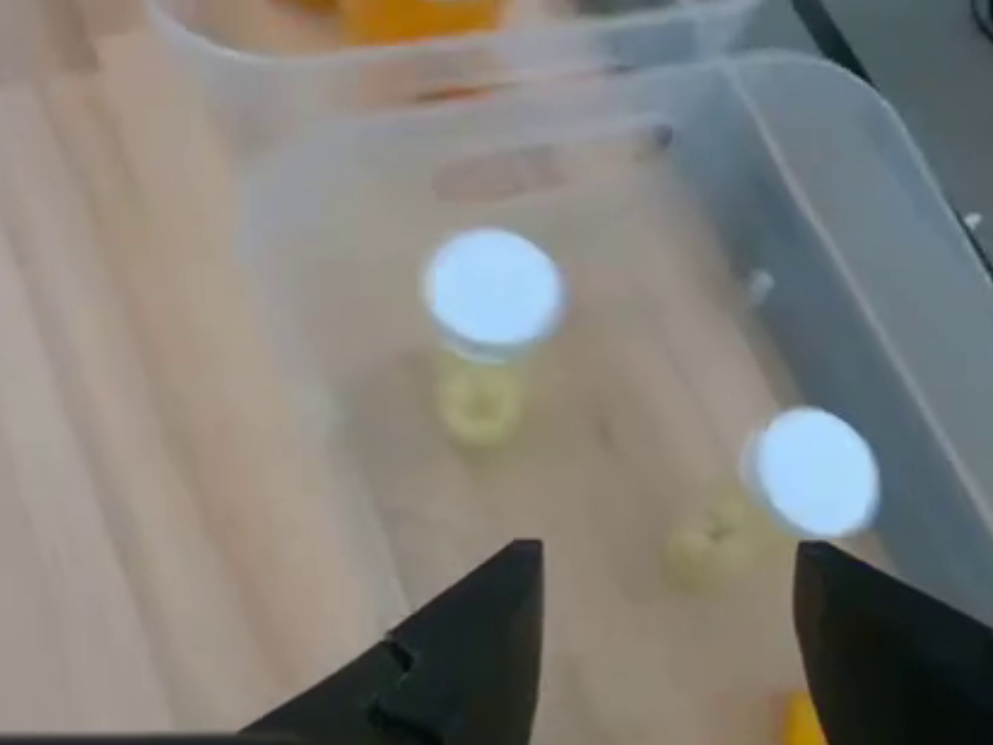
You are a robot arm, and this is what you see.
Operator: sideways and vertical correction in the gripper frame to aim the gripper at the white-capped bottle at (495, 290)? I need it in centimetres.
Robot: 3.3 centimetres to the left, then 2.8 centimetres up
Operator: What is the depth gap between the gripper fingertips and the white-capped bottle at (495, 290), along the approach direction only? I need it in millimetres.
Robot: roughly 61 millimetres
